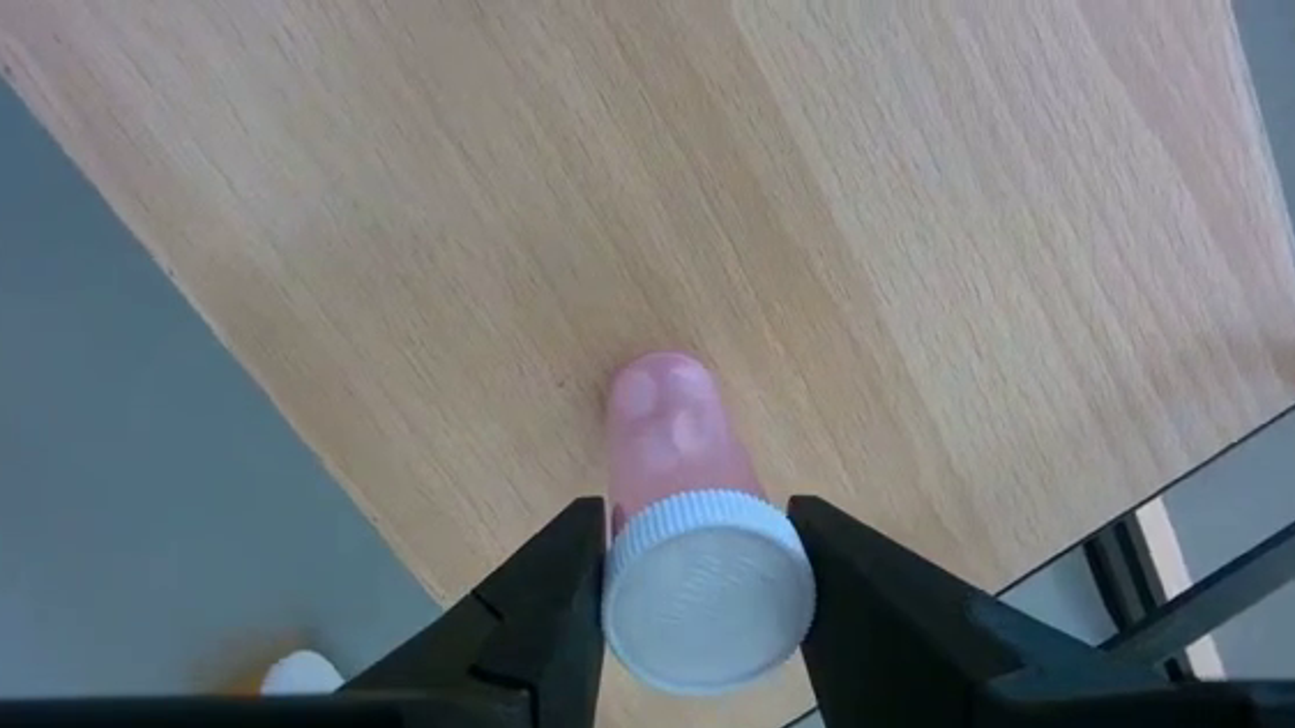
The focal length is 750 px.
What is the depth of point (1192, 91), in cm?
14.9
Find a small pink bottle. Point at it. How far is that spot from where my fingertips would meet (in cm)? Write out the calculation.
Where the fingertips would meet: pixel (717, 540), depth ≈ 10.9 cm
Small pink bottle: pixel (710, 588), depth ≈ 8.6 cm
Ahead = object depth − fingertip depth = 8.6 − 10.9 = -2.3 cm
Right of the fingertips ≈ -0.3 cm
Down from the fingertips ≈ 0.2 cm
Total distance = √(ahead² + right² + down²) = √((-2.3)² + (-0.3)² + 0.2²) = 2.3 cm
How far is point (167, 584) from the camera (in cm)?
29.4
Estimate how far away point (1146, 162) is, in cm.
15.2
